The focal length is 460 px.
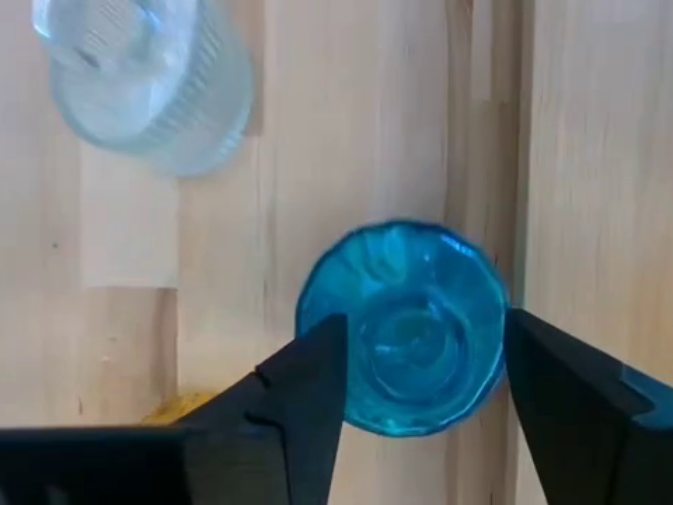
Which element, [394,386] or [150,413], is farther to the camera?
[150,413]

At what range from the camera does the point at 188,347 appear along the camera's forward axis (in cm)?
21.7

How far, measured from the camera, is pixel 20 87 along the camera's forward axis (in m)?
0.218

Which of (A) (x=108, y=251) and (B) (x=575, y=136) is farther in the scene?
(A) (x=108, y=251)

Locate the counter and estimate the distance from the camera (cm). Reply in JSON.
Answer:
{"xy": [600, 167], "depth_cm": 15.8}

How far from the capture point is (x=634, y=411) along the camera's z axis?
5.6 cm

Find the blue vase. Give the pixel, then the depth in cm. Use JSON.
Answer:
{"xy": [404, 327], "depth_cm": 11.1}

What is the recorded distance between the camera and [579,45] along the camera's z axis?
15.7cm

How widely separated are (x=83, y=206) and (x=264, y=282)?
8.8 centimetres

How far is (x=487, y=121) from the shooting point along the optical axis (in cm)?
20.3

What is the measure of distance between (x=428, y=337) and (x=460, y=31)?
157mm

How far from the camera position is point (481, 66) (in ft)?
0.663

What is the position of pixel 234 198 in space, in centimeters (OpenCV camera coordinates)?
(-4.5, -2.5, 21.3)

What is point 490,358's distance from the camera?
10.9cm

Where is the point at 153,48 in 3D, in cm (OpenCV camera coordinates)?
(-5.5, -6.2, 14.3)

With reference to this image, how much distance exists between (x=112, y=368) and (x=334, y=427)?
0.168m

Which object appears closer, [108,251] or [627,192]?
[627,192]

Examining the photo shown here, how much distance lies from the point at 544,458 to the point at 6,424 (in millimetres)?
241

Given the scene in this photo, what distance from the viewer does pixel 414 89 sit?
20.5 centimetres
